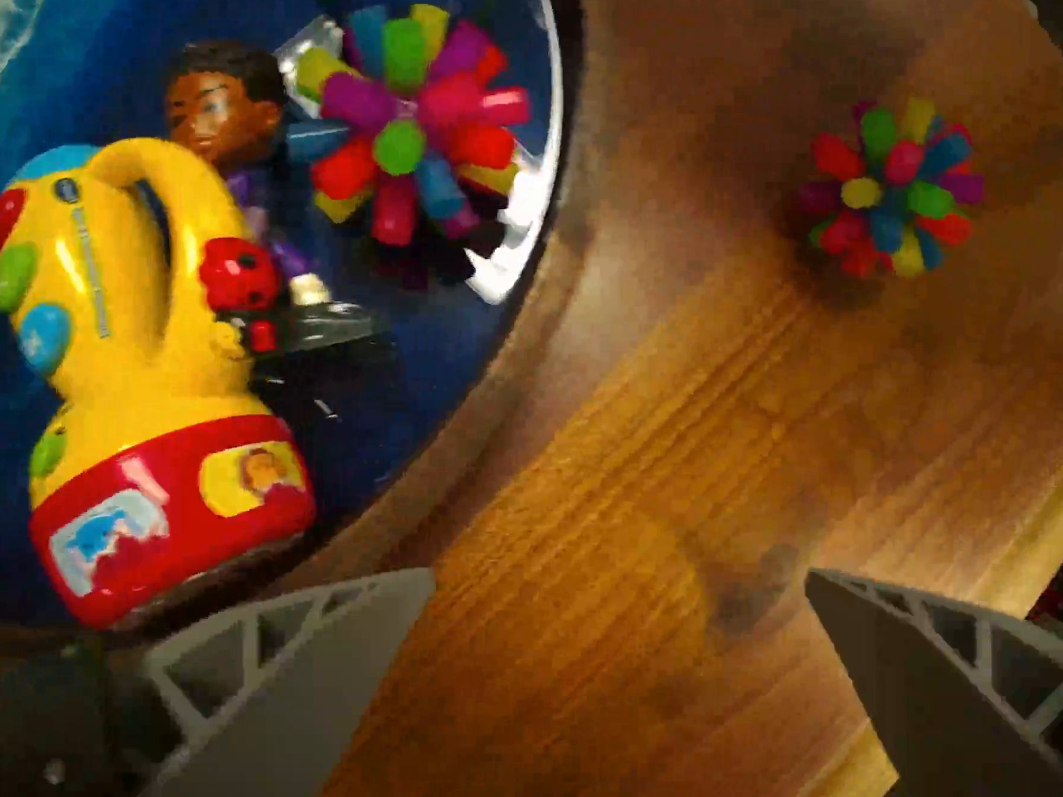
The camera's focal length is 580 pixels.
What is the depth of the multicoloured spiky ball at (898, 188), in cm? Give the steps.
Real span ≈ 7.3 cm
Edge pixels: (798, 197), (982, 181)
Span in the image = √((982 − 798)² + (197 − 181)²) = 185 px
Distance from the camera = focal length × real span / span in the image = 580 × 7.3 / 185 = 22.9 cm
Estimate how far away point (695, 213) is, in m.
0.249
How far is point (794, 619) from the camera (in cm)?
26.4
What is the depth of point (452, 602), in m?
0.228
